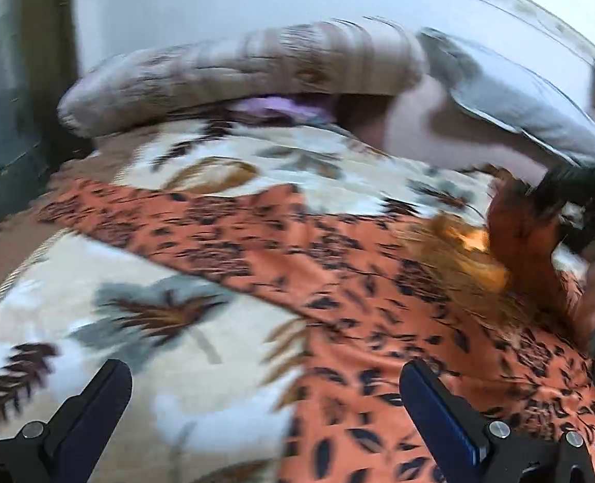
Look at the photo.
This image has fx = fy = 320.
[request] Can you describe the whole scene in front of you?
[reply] An orange garment with dark leaf and flower prints lies on a bed covered in a cream cloth with large leaf designs. A long patterned bolster, other pillows and a bit of purple cloth are at the back, against a pale wall. Your dark gripper fingers show at the bottom, and a blurry dark object reaches in from the right.
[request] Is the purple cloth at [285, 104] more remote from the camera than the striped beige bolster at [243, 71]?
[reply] Yes
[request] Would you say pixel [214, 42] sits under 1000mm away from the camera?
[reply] Yes
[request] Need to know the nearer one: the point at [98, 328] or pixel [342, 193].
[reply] The point at [98, 328] is nearer.
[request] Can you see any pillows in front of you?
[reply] Yes, there are pillows at the back of the bed.
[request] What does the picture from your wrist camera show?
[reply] It shows an orange garment with a dark leaf and flower pattern spread out on a bed, with pillows behind it and dark gripper fingers at the bottom.
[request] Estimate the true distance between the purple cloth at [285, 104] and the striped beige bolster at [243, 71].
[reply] roughly 111mm
